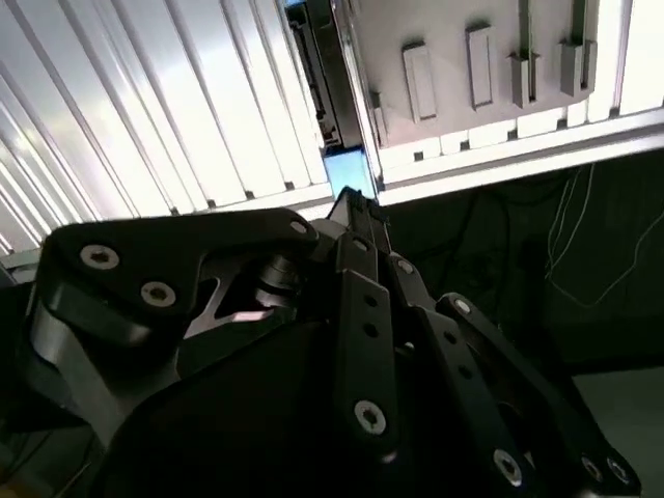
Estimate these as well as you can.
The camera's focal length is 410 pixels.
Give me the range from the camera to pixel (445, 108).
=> ~32.7 cm.
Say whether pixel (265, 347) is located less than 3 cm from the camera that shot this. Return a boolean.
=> False
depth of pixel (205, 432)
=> ~5.8 cm.
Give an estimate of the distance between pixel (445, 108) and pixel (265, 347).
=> ~30.0 cm.
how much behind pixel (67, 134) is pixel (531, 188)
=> ~90.1 cm.
